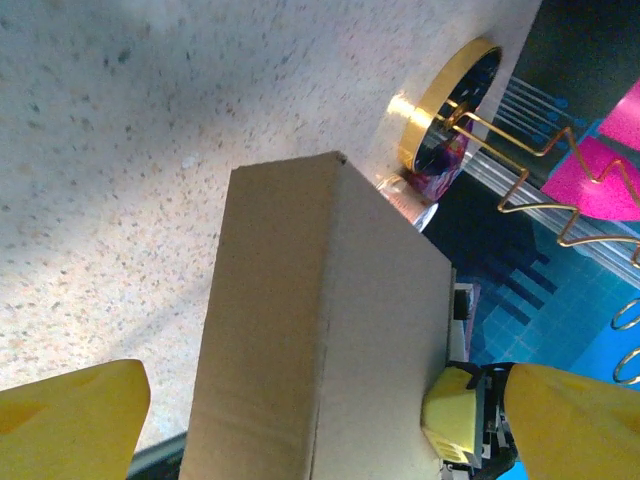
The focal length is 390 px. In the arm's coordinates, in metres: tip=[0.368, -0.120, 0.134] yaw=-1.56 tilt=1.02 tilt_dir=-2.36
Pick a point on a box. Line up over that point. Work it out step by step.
Box: at (323, 354)
Going straight down, the gripper lands at: (50, 119)
Error right in the image: about 0.006 m
Error up in the image: about -0.010 m
Image right, in the arm's axes = (cos(yaw), sin(yaw)) = (cos(-1.56), sin(-1.56)) = (0.011, -1.000)
Image up, in the arm's axes = (-sin(yaw), cos(yaw)) = (1.000, 0.011)
Move = error right * image right + error up * image up = 0.006 * (0.011, -1.000) + (-0.010) * (1.000, 0.011) = (-0.010, -0.006) m
New position = tip + move = (0.368, -0.120) + (-0.010, -0.006) = (0.358, -0.126) m
Length of the move = sqrt((-0.010)^2 + (-0.006)^2) = 0.012 m
Already lined up (within 0.02 m)? 0.012 < 0.02, so yes
